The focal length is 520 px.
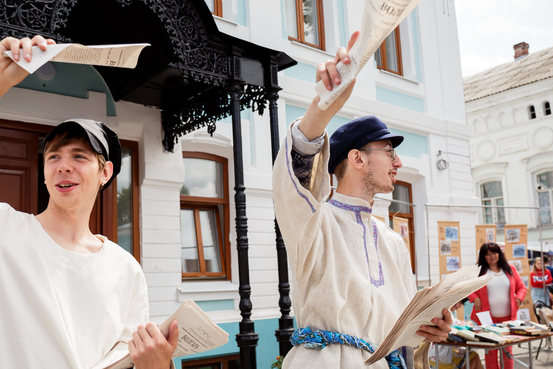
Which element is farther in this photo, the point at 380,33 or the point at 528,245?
the point at 528,245

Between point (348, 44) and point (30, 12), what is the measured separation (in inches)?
132

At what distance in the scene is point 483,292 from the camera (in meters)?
6.65

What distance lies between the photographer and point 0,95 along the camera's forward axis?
47.9 inches

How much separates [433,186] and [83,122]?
9314mm

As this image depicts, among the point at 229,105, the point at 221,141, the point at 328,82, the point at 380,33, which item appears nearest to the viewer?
the point at 380,33

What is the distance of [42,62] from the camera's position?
120 cm

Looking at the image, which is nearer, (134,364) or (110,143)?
(134,364)

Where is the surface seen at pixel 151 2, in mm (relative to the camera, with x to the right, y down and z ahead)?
(-1111, -1598, 4603)

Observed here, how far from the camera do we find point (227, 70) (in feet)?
17.1

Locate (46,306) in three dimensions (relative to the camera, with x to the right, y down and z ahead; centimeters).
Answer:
(-60, 32, 129)

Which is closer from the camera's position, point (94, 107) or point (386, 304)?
point (386, 304)

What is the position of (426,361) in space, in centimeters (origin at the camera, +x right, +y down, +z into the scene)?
(63, 75, 218)

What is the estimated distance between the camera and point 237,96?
528cm

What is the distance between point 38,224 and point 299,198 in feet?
2.82

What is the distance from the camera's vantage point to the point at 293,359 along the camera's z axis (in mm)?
1995

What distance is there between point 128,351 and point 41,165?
508 cm

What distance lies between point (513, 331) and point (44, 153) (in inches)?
219

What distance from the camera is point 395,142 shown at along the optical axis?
231 centimetres

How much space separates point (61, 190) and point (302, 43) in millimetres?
7240

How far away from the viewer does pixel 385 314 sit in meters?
2.02

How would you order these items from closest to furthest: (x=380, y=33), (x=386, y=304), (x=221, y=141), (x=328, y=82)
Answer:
(x=380, y=33) → (x=328, y=82) → (x=386, y=304) → (x=221, y=141)

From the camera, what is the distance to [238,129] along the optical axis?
5.28 meters
